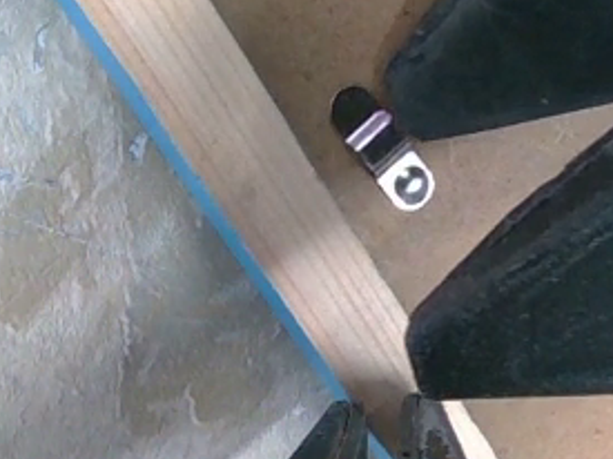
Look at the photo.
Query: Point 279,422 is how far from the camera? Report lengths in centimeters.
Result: 16 cm
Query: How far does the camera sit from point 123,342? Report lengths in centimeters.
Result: 15 cm
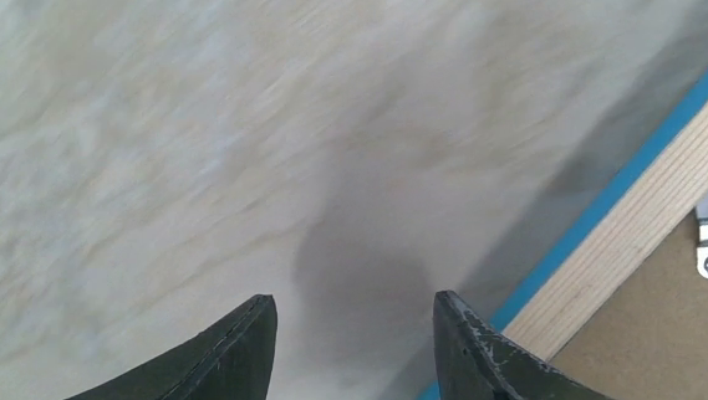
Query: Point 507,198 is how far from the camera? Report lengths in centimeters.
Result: 15 cm
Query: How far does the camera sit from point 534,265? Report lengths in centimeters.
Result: 15 cm
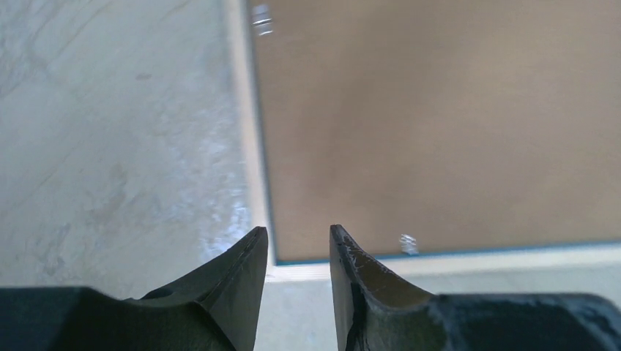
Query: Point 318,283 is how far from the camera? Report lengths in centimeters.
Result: 28 cm
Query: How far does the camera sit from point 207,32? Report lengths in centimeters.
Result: 26 cm
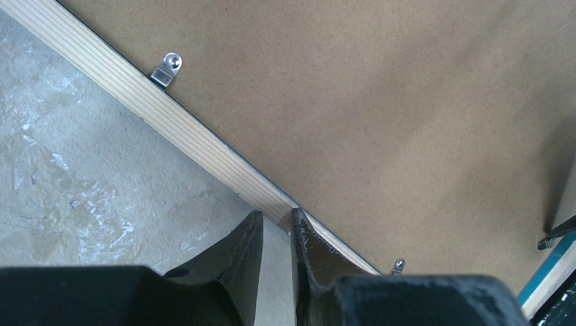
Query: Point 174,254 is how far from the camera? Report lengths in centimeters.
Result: 16 cm
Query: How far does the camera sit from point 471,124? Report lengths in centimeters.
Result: 18 cm
